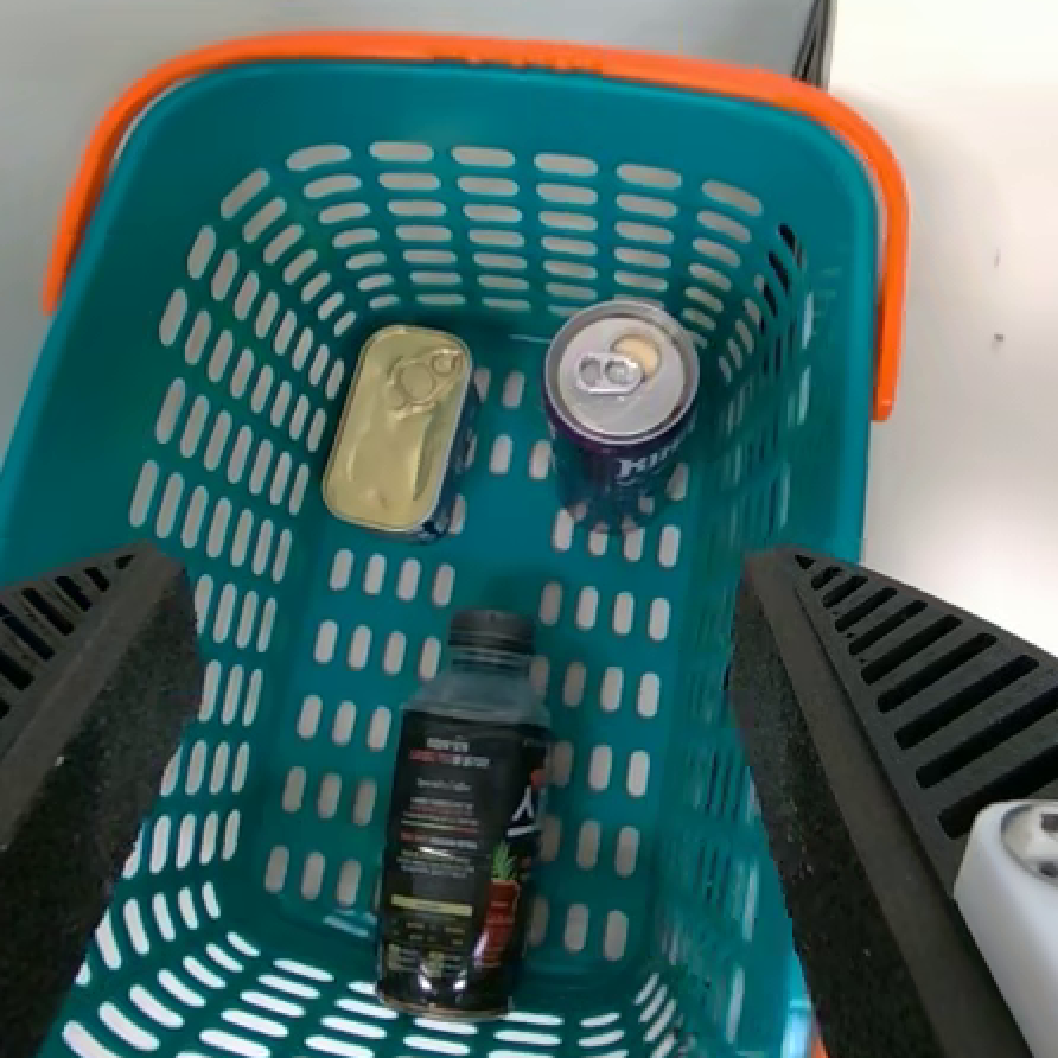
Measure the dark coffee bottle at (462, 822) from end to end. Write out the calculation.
Actual size ≈ 16.2 cm
Endpoints: (437, 1015), (490, 610)
Apparent size = √((490 − 437)² + (1015 − 610)²) = 408 px
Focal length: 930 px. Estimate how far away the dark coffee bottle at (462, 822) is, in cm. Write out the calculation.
Depth = focal length × actual size / apparent size = 930 × 16.2 / 408 = 36.9 cm
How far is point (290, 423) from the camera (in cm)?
44.4
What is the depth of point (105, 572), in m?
0.109
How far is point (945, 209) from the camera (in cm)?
35.1
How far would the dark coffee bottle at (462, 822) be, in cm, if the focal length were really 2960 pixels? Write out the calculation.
Depth = focal length × actual size / apparent size = 2960 × 16.2 / 408 = 117.5 cm
